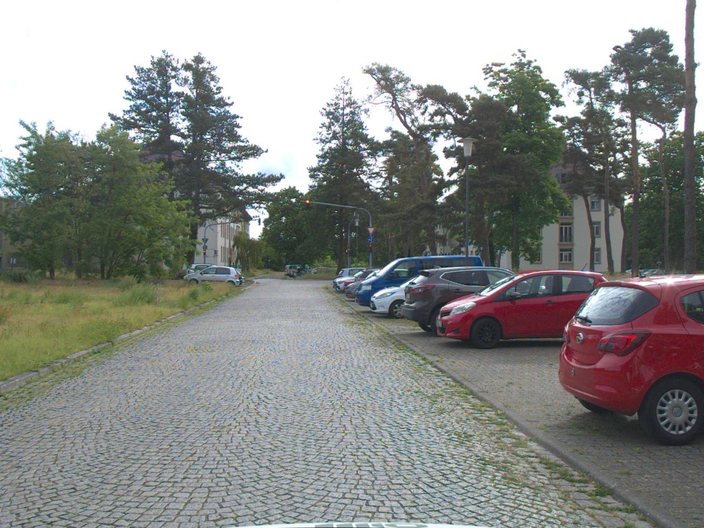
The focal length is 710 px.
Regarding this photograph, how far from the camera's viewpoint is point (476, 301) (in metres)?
14.2

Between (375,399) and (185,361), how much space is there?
4.43 metres

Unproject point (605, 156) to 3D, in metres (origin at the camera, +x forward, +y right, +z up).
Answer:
(73.82, 26.11, 10.56)

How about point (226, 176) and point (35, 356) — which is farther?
point (226, 176)

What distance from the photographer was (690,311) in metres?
6.67

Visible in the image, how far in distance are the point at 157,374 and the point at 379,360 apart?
368 centimetres

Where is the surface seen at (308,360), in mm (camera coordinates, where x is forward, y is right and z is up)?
(11560, -715, -1502)

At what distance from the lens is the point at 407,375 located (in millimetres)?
10373

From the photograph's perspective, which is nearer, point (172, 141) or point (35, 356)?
point (35, 356)

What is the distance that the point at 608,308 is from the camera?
307 inches

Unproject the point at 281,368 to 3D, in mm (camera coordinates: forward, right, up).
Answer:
(10521, -1040, -1482)

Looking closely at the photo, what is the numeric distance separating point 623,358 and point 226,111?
2560 inches

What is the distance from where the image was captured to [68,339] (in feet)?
44.3

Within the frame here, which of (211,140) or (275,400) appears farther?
(211,140)

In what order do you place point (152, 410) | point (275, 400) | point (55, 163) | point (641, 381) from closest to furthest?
point (641, 381), point (152, 410), point (275, 400), point (55, 163)

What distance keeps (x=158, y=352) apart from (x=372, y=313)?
13299 mm

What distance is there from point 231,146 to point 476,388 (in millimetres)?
61505

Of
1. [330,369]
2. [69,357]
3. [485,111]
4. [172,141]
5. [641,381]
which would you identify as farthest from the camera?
[172,141]

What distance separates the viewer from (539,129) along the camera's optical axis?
202 ft

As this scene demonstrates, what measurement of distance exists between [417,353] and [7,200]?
38.6 meters

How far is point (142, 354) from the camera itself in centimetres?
1242

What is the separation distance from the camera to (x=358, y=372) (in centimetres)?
1045

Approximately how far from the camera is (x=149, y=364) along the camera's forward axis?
1133 cm
